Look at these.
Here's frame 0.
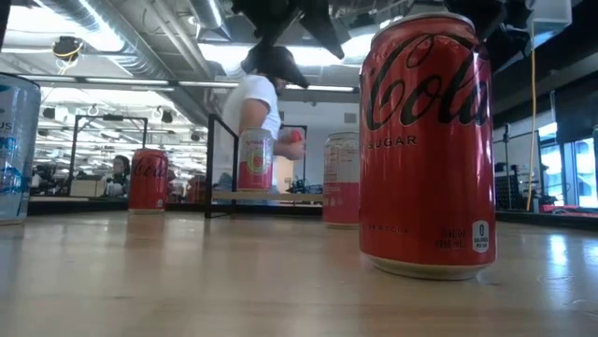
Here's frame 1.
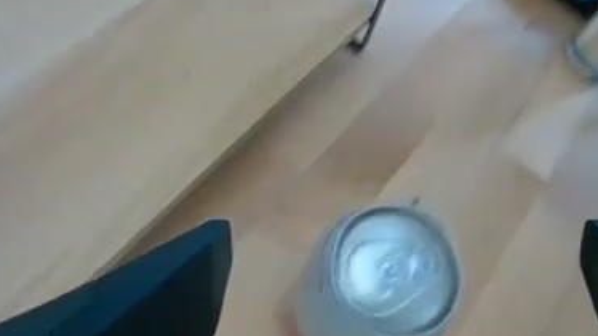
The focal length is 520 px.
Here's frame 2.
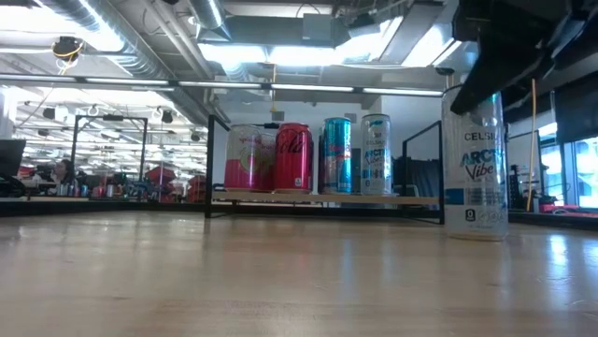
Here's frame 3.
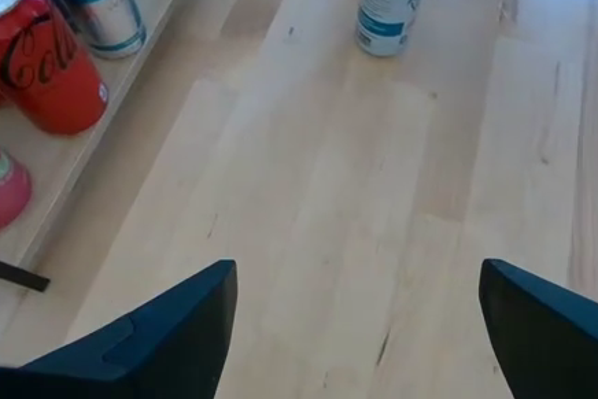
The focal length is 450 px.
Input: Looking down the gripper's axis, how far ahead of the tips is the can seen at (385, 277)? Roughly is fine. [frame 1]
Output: 7 cm along the approach axis.
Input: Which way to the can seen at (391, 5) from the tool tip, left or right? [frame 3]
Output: For the can seen at (391, 5), it's right.
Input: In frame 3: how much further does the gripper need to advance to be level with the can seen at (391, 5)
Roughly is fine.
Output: I'd say 34 cm.
